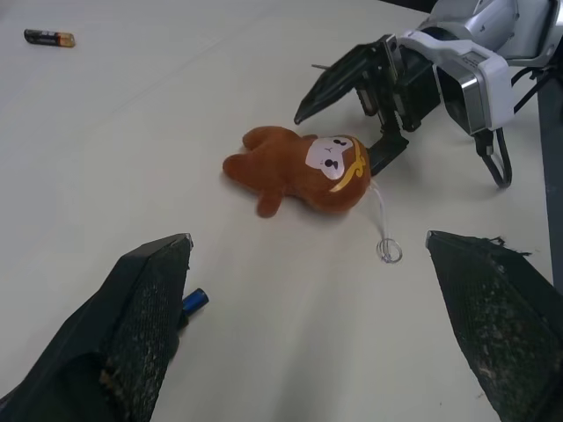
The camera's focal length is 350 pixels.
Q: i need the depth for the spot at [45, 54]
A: Somewhere near 0.400 meters.
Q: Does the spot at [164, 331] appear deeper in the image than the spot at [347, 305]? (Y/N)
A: N
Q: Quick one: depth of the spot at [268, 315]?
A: Approximately 0.230 meters.
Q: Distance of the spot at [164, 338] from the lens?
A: 0.080 meters from the camera.
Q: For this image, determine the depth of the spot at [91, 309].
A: Roughly 0.063 meters from the viewpoint.
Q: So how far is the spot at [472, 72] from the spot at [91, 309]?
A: roughly 0.226 meters
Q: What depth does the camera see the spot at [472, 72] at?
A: That's 0.203 meters.
